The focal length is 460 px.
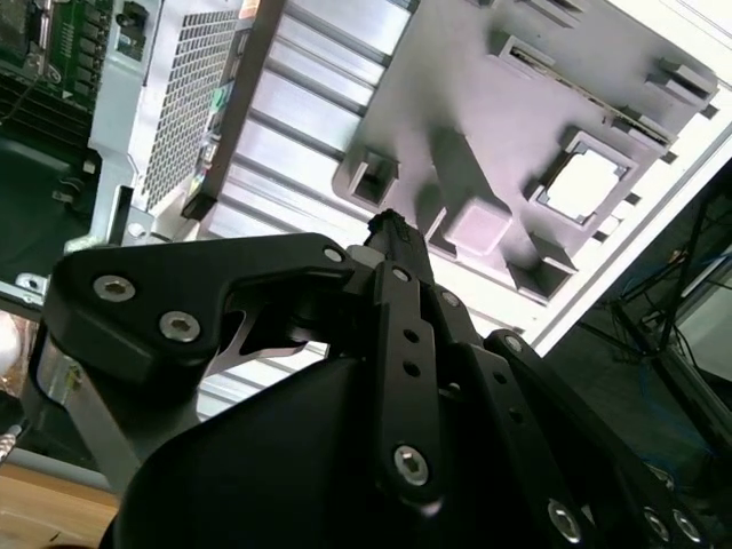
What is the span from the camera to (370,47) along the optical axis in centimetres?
32.4

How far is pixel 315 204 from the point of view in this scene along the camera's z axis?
15.31 inches

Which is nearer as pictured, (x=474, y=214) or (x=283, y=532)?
(x=283, y=532)

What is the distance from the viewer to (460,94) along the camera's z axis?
1.091 feet

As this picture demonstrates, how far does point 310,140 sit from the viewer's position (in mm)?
361

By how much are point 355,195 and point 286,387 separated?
26.9cm

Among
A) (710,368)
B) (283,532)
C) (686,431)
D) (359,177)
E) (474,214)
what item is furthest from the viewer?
(686,431)

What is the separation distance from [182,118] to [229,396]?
35.0cm

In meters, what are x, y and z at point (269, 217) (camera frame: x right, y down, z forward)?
(-0.083, -0.046, 0.398)

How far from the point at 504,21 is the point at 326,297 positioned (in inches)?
11.14

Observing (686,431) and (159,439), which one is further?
(686,431)

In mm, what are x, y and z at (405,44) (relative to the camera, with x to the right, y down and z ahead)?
(29, -160, 318)

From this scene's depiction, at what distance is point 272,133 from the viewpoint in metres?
0.36

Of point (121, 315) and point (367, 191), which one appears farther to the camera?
point (367, 191)

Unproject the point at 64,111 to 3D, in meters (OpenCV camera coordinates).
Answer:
(-0.224, -0.119, 0.334)

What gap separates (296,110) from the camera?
348mm

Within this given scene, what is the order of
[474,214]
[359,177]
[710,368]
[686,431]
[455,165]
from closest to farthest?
[474,214] → [455,165] → [359,177] → [710,368] → [686,431]

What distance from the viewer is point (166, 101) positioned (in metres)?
0.21

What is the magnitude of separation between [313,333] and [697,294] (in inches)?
58.57

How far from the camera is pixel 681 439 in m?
1.74

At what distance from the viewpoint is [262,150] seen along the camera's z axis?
1.201 feet

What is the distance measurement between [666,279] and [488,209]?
1.30 meters

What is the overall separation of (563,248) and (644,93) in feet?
0.43
